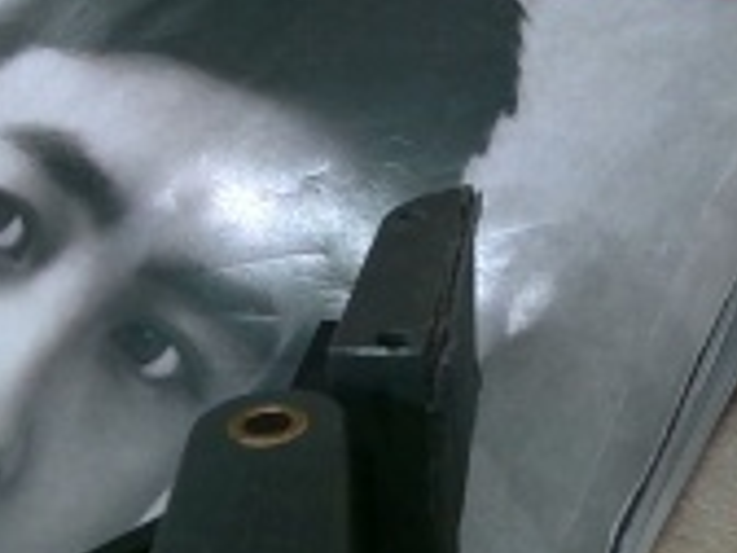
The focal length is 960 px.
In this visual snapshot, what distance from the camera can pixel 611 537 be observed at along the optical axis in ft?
0.28

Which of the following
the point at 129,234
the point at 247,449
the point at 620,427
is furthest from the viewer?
the point at 129,234

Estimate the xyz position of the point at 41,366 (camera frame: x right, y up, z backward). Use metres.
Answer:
(-0.033, -0.009, -0.108)

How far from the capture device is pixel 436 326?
0.07 metres

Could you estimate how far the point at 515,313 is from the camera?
9.5 centimetres

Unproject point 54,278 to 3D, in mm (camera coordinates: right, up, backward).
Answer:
(-33, 0, -112)

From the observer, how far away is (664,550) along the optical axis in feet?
0.35

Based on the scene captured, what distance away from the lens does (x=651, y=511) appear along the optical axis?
8.8 cm

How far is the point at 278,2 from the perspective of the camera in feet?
0.43

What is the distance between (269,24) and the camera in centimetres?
12.9

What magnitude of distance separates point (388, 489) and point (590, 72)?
58 millimetres

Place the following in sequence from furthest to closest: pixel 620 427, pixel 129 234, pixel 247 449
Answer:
pixel 129 234 > pixel 620 427 > pixel 247 449

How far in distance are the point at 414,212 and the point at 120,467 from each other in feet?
0.13

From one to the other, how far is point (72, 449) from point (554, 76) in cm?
6.5

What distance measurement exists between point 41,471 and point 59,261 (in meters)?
0.02

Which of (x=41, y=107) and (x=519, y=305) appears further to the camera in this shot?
(x=41, y=107)

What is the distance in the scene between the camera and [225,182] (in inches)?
4.44

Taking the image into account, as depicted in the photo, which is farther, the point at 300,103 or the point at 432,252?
the point at 300,103

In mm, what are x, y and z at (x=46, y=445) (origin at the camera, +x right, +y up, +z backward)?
(-32, -17, -105)

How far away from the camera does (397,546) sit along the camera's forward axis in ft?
0.24

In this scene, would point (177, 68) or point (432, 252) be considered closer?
point (432, 252)

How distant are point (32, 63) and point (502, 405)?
80mm

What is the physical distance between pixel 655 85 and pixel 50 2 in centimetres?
8.5
